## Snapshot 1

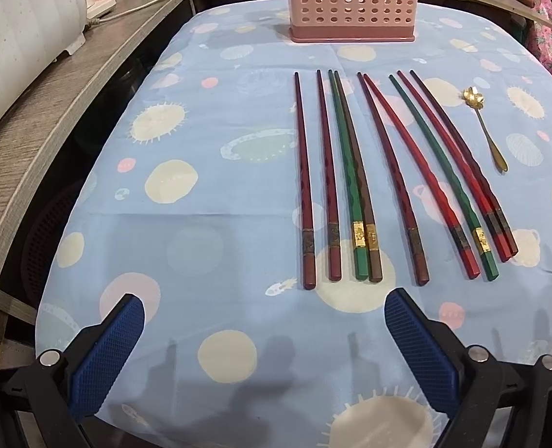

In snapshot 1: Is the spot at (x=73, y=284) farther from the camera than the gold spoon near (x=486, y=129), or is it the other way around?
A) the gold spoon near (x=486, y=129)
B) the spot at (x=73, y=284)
A

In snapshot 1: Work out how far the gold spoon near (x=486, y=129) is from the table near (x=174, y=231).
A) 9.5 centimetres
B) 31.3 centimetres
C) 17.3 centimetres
B

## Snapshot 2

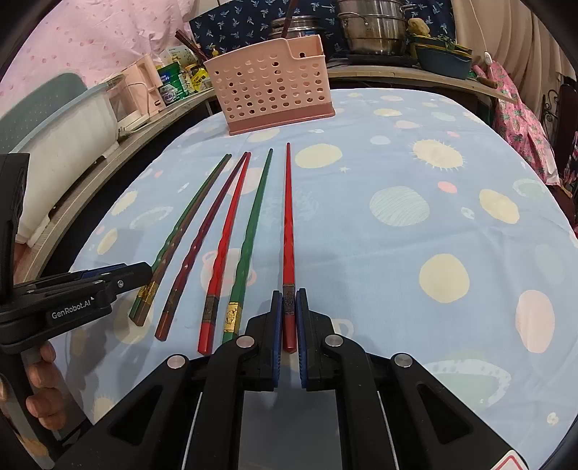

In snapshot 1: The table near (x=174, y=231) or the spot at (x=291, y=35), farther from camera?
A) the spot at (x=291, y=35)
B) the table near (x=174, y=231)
A

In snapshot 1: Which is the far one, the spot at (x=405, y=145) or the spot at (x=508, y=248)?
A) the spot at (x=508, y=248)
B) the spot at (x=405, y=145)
B

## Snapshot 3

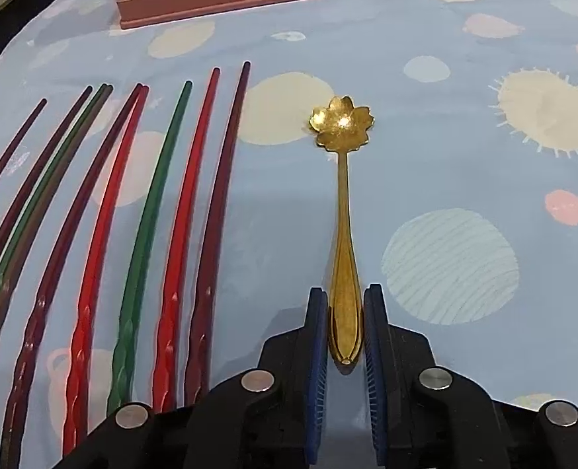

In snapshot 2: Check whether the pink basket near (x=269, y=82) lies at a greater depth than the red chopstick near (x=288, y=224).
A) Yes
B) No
A

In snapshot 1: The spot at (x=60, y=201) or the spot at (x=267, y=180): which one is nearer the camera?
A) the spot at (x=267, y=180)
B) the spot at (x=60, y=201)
A

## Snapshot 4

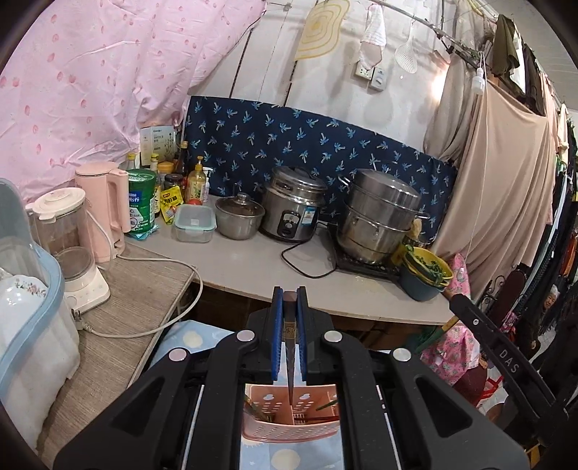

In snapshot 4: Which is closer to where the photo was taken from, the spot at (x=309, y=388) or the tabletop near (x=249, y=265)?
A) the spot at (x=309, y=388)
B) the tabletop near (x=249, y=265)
A

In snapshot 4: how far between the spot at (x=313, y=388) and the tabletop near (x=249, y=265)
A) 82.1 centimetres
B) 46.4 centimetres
B

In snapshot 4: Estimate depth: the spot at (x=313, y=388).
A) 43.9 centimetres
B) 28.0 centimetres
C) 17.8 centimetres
B

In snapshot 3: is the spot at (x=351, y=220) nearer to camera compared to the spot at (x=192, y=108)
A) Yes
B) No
A

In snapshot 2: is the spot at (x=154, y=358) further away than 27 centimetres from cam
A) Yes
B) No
B

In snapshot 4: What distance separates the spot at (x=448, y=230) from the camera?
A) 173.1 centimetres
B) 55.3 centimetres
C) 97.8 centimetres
C

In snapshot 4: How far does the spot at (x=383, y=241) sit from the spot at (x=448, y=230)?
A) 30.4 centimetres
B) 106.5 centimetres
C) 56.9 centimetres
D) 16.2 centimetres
C

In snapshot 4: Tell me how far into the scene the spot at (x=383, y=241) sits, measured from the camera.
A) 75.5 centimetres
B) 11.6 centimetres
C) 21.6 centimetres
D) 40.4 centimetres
A

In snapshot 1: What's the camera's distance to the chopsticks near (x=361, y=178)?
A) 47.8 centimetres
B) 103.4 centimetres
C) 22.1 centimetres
C

